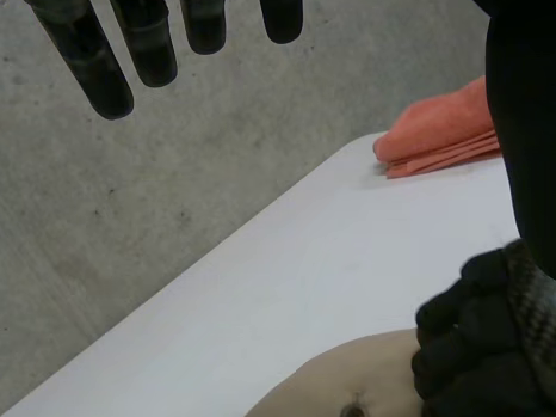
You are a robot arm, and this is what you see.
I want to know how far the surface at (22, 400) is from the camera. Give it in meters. about 0.610 meters
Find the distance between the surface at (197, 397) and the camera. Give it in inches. about 16.7 inches
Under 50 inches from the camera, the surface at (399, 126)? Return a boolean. true
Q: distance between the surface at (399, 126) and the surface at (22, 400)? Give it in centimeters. about 64.8 centimeters
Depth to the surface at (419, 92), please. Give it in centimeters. about 118.4 centimeters
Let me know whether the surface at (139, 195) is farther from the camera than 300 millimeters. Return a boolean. true
